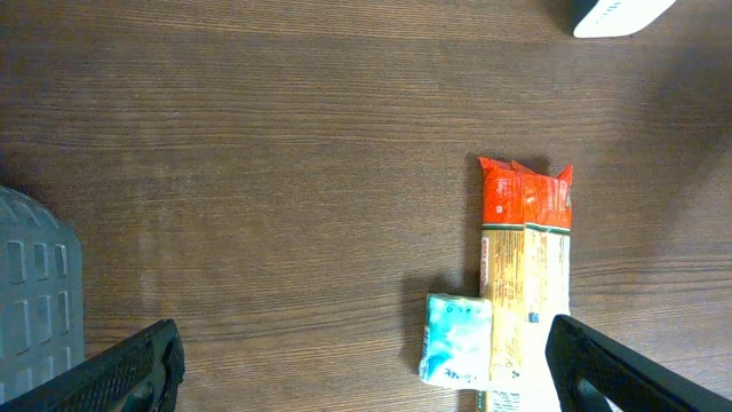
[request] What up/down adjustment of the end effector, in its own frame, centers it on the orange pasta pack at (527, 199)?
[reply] down by 6.8 cm
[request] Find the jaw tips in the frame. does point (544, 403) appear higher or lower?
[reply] lower
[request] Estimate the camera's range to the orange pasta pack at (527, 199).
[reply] approx. 33.3 cm
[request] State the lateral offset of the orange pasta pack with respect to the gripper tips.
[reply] right by 14.4 cm
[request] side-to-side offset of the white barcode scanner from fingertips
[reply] right by 25.2 cm
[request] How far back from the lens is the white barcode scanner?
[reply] approx. 37.3 cm
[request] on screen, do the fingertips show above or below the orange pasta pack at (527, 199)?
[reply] below
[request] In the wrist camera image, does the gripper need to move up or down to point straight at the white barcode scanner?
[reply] up
